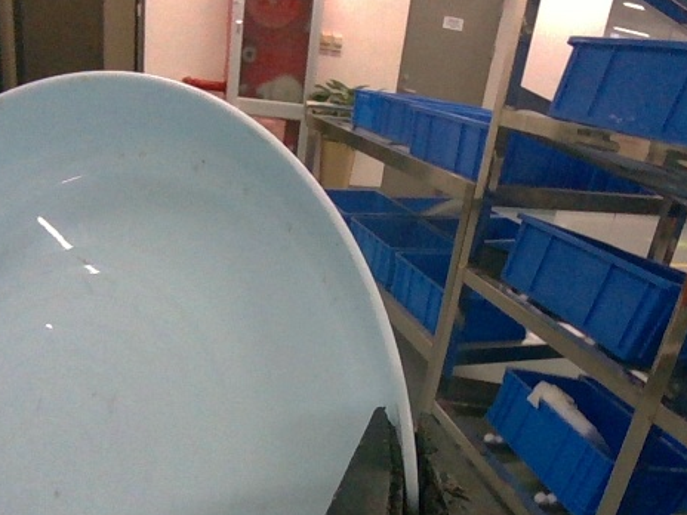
**Can you tell me which is farther away, pixel column 615, row 481 or pixel column 456, row 159? Answer in JSON.**
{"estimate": "pixel column 456, row 159"}

**What's the depth of pixel column 181, row 212 in this frame? Report lengths in centimetres. Answer in JSON.**
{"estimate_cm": 14}

**Which of these two is further from the camera: the blue tray near column 413, row 135, pixel column 274, row 416? Answer in JSON.**
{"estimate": "blue tray near column 413, row 135"}

**Estimate the real-world distance between pixel column 274, row 416 and pixel column 563, row 110. Report lengths in centimetres. Answer in JSON.**
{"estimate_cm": 144}

**Which one is less deep in the scene, pixel column 215, row 481 or pixel column 493, row 172? Answer in JSON.**
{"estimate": "pixel column 215, row 481"}

**Estimate, in the real 3D scene, the distance from pixel column 615, row 481 to the blue tray near column 413, row 135. Report lengths in centimetres. Answer in JSON.**
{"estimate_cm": 129}

**How far away does pixel column 563, row 110 sit from the point where this was shot? Report lengths in centimetres. Answer in JSON.**
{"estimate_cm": 140}

**need distance pixel column 215, row 481 to pixel column 456, row 159
Report lengths in centimetres. Answer in JSON.**
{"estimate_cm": 175}

